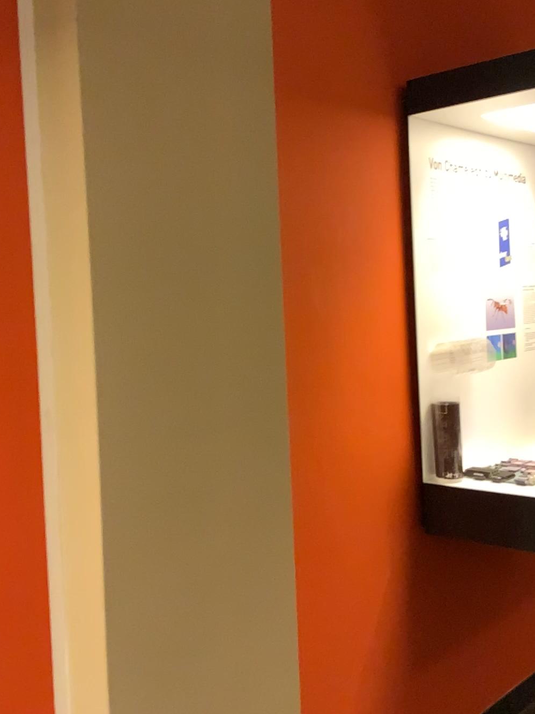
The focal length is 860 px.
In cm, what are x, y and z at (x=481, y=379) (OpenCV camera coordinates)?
(70, 7, 279)

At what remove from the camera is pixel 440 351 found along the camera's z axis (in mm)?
2623

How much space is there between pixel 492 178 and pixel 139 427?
5.61 feet

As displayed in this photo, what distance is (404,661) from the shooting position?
2.50 m

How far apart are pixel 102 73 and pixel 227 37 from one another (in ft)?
1.19

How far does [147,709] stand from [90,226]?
91 cm

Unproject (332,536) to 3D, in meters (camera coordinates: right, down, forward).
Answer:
(0.17, 0.46, 2.24)

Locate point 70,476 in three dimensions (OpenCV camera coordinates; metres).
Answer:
(-0.36, 0.22, 1.61)

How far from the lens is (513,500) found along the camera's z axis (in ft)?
7.65

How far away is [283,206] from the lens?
2.11 meters

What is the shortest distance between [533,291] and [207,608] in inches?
73.0

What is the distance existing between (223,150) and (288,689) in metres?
1.19

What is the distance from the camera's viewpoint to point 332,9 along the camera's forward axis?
88.4 inches

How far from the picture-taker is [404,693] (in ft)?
8.22

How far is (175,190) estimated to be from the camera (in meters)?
1.70

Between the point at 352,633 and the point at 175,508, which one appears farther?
the point at 352,633

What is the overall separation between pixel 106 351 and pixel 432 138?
4.69ft

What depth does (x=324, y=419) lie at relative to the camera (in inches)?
87.6

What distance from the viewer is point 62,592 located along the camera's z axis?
1.65 meters
